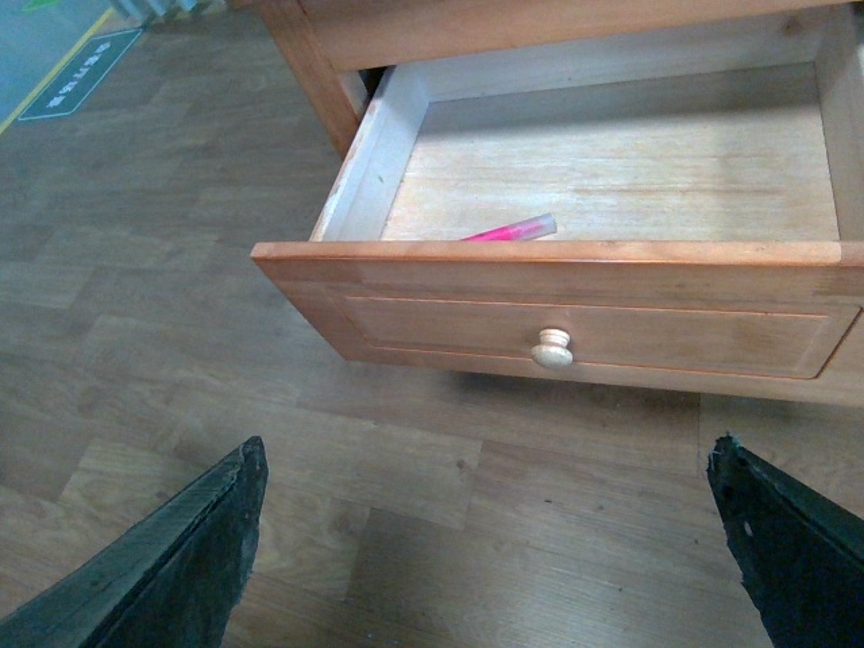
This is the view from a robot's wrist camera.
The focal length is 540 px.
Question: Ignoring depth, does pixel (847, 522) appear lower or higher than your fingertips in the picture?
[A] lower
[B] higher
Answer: [A] lower

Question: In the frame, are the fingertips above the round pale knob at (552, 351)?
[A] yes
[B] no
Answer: [B] no

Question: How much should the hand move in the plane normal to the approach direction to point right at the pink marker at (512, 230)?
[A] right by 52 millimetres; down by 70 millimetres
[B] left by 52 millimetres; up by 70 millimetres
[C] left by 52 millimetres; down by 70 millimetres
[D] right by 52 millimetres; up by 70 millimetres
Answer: [A] right by 52 millimetres; down by 70 millimetres

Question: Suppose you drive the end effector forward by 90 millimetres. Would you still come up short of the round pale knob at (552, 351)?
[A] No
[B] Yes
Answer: [B] Yes

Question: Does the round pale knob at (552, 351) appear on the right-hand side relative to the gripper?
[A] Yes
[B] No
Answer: [A] Yes

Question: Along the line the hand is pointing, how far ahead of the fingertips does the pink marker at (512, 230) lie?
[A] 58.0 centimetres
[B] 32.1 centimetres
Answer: [B] 32.1 centimetres

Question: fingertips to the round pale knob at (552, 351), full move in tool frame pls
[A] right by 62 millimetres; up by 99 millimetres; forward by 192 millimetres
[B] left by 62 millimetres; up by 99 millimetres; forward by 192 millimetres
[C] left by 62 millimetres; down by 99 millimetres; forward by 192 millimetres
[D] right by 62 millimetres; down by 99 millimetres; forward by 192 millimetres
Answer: [D] right by 62 millimetres; down by 99 millimetres; forward by 192 millimetres

